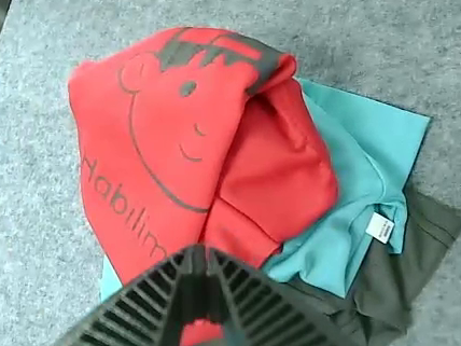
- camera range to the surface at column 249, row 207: 24.5 cm
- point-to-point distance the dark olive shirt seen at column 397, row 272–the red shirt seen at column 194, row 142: 14.2 cm
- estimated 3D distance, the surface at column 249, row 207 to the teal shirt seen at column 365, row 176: 7.4 cm
